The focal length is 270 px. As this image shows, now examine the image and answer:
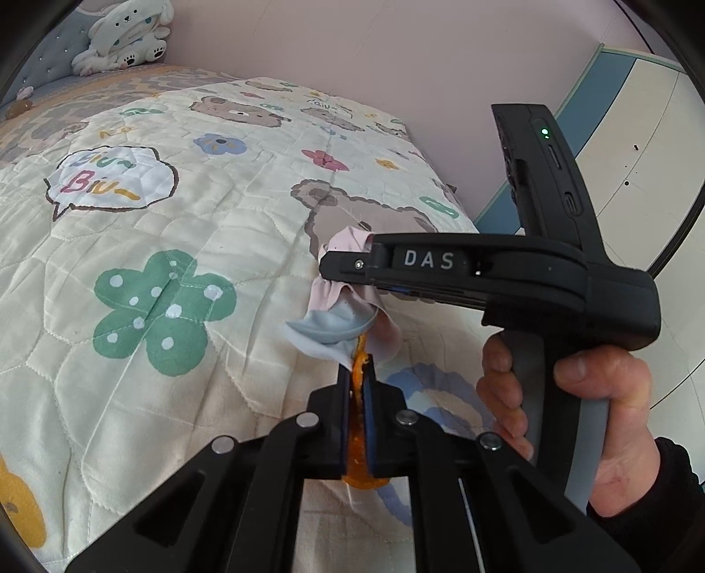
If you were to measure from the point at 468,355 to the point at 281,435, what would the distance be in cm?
19.1

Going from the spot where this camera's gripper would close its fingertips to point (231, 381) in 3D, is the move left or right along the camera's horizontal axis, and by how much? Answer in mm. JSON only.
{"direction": "left", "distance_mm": 61}

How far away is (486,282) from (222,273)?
0.154m

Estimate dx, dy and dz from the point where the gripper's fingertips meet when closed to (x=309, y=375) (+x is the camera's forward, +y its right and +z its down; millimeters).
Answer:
(16, -24, 8)

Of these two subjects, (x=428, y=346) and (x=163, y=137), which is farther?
(x=163, y=137)

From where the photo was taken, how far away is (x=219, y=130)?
327 mm

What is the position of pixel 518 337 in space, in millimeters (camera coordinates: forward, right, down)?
(108, 77, 17)

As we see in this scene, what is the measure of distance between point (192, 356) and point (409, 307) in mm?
170

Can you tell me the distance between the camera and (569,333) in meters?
0.081

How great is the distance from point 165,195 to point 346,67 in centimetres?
146.6

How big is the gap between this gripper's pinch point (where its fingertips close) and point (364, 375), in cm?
2.2

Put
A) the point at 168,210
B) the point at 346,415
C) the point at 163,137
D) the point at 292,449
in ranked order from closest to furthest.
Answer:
the point at 292,449 → the point at 346,415 → the point at 168,210 → the point at 163,137

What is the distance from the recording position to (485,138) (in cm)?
127.1

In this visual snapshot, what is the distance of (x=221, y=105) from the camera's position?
0.439m

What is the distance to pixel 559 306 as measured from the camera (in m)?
0.064

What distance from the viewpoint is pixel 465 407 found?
6.90 inches

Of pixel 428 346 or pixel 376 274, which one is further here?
pixel 428 346

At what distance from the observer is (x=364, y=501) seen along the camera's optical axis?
105mm

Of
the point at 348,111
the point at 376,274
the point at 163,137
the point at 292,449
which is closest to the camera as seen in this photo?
the point at 292,449

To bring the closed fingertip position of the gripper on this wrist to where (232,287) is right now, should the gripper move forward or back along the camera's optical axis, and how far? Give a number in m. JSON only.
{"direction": "forward", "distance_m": 0.029}

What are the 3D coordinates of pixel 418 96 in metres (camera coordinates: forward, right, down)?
(1.158, 0.363, -1.125)

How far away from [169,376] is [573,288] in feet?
0.547

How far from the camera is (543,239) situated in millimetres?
65

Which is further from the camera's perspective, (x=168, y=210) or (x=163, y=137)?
(x=163, y=137)

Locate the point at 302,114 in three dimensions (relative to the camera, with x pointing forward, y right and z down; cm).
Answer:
(65.0, -14.9, -54.5)

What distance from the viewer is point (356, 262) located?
0.149m

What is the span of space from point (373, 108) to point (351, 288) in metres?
1.506
